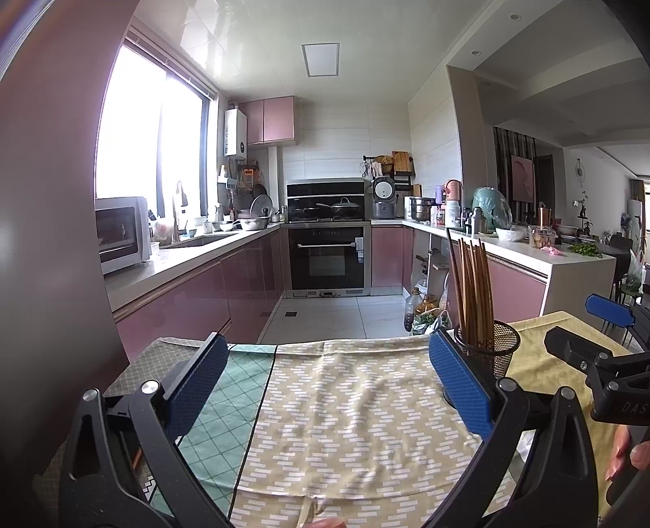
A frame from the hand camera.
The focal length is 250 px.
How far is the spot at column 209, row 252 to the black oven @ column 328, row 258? 1647 mm
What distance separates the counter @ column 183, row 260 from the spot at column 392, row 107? 3028 mm
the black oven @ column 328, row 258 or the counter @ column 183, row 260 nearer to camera The counter
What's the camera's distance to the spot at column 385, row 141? 2794 mm
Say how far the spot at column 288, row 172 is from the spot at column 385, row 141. 1269 mm
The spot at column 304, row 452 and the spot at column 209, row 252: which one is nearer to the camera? The spot at column 304, row 452
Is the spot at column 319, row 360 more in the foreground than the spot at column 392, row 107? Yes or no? Yes
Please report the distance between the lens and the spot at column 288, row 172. 2902 mm
